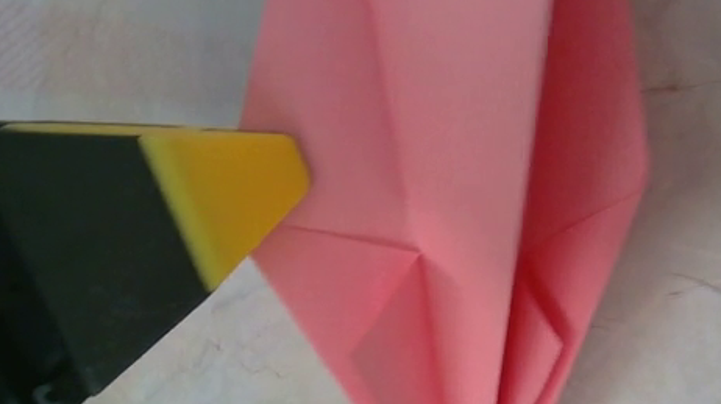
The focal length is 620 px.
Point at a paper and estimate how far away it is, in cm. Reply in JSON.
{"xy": [475, 147], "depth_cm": 13.6}
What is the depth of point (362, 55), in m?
0.145
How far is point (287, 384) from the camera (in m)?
0.266
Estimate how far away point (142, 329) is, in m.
0.130
